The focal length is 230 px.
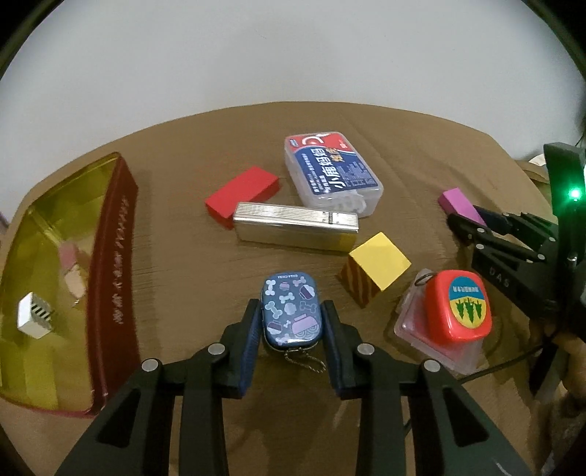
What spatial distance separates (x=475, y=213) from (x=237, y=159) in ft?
0.900

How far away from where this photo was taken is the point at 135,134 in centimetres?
28.3

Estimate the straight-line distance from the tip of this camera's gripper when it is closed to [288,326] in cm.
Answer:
2.6

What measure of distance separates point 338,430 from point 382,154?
0.279 meters

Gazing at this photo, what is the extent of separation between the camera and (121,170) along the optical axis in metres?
0.176

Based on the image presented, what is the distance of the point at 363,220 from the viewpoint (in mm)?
187

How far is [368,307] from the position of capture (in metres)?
0.147

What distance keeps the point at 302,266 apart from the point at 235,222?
0.185ft

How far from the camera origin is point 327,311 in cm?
10.6

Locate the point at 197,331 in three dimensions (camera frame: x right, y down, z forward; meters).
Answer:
(-0.061, 0.055, 0.133)

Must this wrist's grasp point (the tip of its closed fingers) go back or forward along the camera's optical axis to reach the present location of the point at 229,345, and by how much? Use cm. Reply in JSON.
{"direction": "back", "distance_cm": 4.8}

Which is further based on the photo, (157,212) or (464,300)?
(157,212)

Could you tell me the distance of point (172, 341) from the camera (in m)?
0.129

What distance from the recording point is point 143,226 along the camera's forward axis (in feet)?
0.589

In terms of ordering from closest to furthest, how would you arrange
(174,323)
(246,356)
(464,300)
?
(246,356) → (464,300) → (174,323)

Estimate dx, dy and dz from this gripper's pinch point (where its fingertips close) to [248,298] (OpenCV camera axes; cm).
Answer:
(-2.8, -0.1, 1.6)

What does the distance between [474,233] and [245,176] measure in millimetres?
223

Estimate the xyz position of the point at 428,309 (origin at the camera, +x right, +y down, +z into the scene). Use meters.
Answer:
(0.083, 0.038, 0.115)

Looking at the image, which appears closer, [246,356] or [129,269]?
[246,356]

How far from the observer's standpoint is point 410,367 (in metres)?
0.068

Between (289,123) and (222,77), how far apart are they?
5.66 inches

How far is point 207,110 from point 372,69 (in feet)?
0.948

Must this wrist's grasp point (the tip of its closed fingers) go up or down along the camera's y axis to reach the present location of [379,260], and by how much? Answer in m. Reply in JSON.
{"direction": "up", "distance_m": 0.027}

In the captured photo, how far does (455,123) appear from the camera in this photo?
0.355 meters

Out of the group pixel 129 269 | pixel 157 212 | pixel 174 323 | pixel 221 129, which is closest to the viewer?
pixel 174 323

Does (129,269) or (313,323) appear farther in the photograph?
(129,269)

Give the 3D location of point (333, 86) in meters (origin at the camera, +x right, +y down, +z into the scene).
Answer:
(0.071, -0.270, 0.304)
